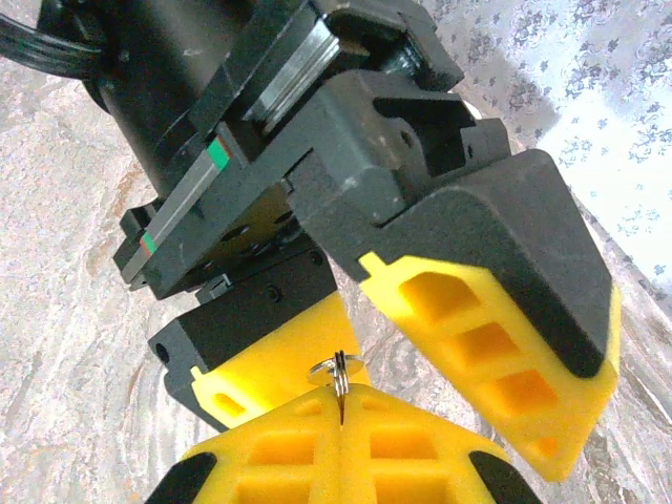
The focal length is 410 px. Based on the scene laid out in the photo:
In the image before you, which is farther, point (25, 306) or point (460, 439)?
point (25, 306)

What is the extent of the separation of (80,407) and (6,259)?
11.7 centimetres

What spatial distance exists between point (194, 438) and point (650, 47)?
1.780ft

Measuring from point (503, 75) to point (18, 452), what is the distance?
63.8cm

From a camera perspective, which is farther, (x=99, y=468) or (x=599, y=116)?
(x=599, y=116)

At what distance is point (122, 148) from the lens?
0.35 metres

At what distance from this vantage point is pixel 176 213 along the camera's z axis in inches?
3.71

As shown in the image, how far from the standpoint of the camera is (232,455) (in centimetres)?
6.4

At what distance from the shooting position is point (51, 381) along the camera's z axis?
0.784 ft

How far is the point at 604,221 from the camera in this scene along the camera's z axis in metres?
0.47

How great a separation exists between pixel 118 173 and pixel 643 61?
0.52m

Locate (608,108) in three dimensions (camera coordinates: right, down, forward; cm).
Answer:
(30.3, -16.0, 45.5)

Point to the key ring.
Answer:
(337, 366)

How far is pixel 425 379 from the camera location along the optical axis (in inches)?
12.24

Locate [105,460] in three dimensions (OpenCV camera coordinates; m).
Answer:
(-0.129, 0.116, 0.225)

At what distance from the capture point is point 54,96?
0.36 metres

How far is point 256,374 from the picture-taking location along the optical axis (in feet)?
0.36

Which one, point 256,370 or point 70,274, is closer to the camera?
point 256,370
